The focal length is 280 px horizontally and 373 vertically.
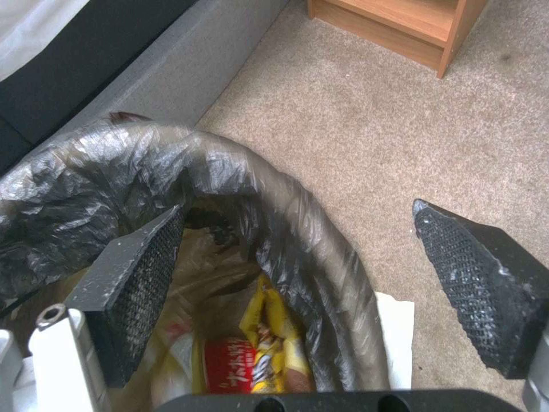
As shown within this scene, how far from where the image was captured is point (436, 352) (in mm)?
394

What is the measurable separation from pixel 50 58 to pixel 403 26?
697 millimetres

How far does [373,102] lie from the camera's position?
622 mm

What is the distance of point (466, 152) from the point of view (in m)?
0.500

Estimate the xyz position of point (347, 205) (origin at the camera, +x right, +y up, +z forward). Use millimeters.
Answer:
(137, -1, 536)

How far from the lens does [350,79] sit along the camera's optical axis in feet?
2.196

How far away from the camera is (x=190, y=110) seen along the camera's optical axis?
712mm

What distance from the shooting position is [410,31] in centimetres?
59.6

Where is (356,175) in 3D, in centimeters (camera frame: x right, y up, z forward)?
(16.1, 4.3, 55.8)

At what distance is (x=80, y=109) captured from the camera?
558 mm

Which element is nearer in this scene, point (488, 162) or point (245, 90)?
point (488, 162)

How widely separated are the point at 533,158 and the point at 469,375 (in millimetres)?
300

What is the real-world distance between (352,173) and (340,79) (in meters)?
0.218

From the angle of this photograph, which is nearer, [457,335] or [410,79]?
[457,335]

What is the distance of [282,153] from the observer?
2.155ft

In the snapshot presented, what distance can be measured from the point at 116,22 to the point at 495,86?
738mm
